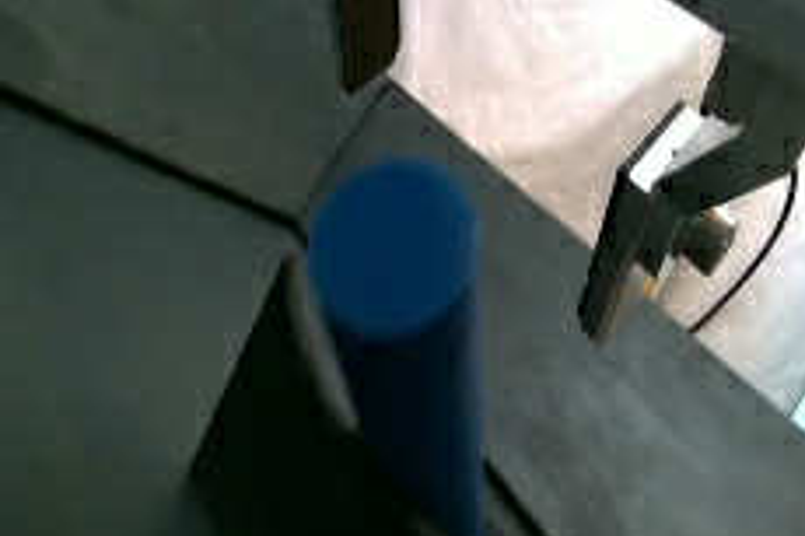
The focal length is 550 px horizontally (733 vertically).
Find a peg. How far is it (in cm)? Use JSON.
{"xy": [393, 320], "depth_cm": 11.8}
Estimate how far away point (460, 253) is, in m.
0.125
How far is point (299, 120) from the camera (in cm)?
54.0
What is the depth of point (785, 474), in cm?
38.6
